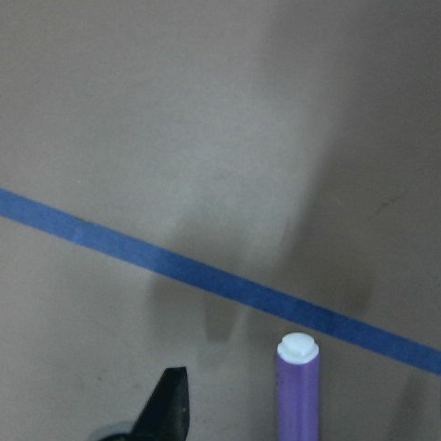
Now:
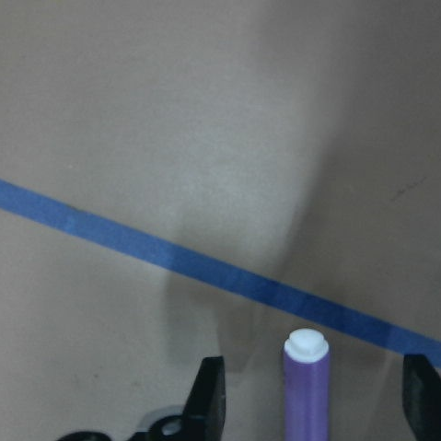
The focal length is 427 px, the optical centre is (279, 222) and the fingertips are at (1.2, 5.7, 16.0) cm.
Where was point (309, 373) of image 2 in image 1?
[301, 375]
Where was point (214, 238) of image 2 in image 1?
[211, 248]
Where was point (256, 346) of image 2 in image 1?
[250, 349]
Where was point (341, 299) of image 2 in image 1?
[330, 305]
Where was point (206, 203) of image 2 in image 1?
[205, 216]
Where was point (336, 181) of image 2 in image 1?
[325, 195]
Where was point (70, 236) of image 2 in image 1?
[77, 246]
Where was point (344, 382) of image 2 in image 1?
[332, 383]
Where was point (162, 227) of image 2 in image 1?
[163, 238]
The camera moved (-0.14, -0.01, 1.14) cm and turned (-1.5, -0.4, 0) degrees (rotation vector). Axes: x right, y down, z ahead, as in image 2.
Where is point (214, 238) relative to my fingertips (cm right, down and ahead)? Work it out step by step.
In image 1: (211, 248)
Lens distortion: small
Corrected for the turn = (211, 248) rotated by (1.5, 0.4, 0) degrees = (214, 237)
Shift in y = 237 - 238 = -1 px, too small to triangulate
Depth ≈ 14.7 cm
Right of the camera = (x - centre x) * depth / focal length = (214 - 279) * 14.7 / 427 = -2.2 cm
Down from the camera = (y - centre y) * depth / focal length = (238 - 222) * 14.7 / 427 = 0.6 cm
From the fingertips = (right, down, depth) - fingertips = (-2.2, 0.6, 14.7) - (1.2, 5.7, 16.0) = (-3.4, -5.1, -1.3) cm
Would closing now pinch that exact spot? no
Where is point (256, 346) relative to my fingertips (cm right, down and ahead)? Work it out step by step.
In image 1: (250, 349)
Lens distortion: small
Corrected for the turn = (250, 349) rotated by (1.5, 0.4, 0) degrees = (253, 337)
Shift in y = 337 - 346 = -9 px, too small to triangulate
Depth ≈ 15.8 cm
Right of the camera = (x - centre x) * depth / focal length = (256 - 279) * 15.8 / 427 = -0.9 cm
Down from the camera = (y - centre y) * depth / focal length = (346 - 222) * 15.8 / 427 = 4.6 cm
From the fingertips = (right, down, depth) - fingertips = (-0.9, 4.6, 15.8) - (1.2, 5.7, 16.0) = (-2.1, -1.1, -0.2) cm
Would closing now pinch that exact spot? maybe
